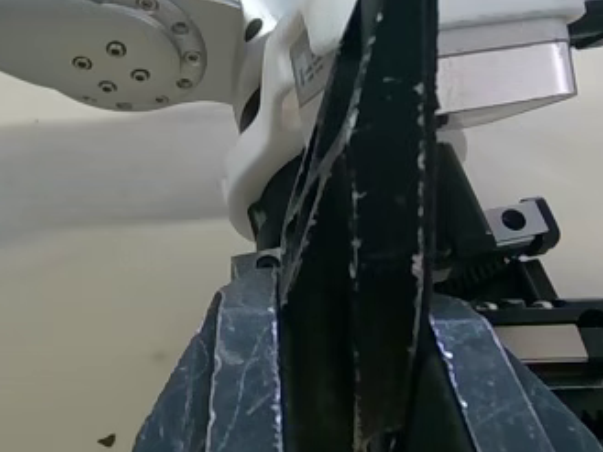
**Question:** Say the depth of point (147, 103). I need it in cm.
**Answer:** Its depth is about 22.1cm.

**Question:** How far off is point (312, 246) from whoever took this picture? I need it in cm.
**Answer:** 7.3cm from the camera.

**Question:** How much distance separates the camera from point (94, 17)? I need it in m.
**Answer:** Its depth is about 0.197m.

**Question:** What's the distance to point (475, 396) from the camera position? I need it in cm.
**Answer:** I'd say 6.8cm.

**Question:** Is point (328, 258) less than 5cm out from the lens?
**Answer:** No

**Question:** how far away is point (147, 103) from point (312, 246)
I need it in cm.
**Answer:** Approximately 16.1cm.

